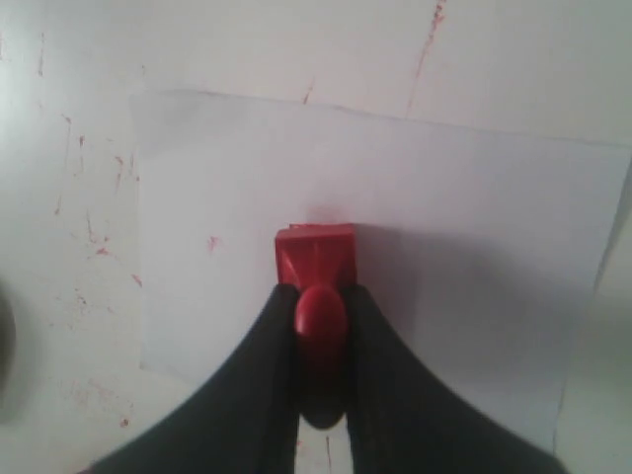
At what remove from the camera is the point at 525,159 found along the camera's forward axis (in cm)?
12.1

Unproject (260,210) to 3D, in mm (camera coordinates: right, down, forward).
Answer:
(-17, -2, 153)

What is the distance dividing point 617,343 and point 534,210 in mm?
38

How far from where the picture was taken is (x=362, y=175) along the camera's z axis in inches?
5.42

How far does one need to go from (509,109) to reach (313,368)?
0.254ft

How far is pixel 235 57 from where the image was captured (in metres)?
0.146

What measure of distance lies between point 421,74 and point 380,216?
40mm

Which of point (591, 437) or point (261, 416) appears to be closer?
point (261, 416)

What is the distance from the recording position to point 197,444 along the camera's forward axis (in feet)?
0.207

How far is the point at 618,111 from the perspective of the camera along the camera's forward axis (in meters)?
0.111

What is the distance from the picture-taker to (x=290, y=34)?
5.41 inches

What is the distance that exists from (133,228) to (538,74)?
0.137 m

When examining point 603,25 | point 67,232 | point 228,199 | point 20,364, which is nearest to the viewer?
point 603,25

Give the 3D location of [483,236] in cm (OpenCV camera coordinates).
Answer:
(4.4, 0.5, 12.8)

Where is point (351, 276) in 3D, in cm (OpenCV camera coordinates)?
(0.9, 1.5, 11.8)

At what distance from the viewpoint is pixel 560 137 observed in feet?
0.383

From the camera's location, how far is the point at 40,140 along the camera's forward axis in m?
0.184

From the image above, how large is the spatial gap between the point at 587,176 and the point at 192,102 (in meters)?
0.113

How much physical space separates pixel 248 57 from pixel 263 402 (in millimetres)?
104

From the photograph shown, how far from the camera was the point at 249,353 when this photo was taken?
0.286 ft

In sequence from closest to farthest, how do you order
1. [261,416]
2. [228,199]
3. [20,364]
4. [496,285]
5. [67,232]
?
[261,416] → [496,285] → [228,199] → [67,232] → [20,364]

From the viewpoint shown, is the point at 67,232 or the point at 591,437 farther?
the point at 67,232
